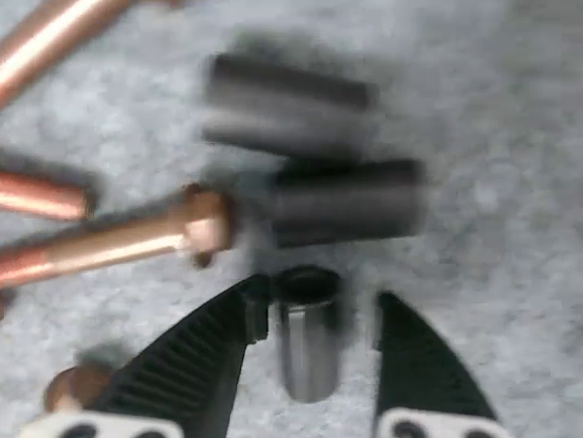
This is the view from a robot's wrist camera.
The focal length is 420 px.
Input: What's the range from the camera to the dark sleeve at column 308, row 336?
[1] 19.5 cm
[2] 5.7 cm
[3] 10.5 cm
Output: 3
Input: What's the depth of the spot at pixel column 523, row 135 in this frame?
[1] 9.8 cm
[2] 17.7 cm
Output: 1
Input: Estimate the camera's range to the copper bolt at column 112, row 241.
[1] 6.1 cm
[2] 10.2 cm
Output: 2
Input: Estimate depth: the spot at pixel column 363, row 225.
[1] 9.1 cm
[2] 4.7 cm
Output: 1
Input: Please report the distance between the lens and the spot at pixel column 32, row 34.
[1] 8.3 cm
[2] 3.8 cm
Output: 1
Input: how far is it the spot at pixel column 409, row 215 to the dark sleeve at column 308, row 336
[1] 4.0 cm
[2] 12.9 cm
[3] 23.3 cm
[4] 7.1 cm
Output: 1
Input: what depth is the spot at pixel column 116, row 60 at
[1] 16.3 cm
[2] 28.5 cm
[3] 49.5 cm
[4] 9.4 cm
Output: 4
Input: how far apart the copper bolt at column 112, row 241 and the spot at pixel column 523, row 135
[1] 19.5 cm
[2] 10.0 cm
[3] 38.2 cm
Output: 2
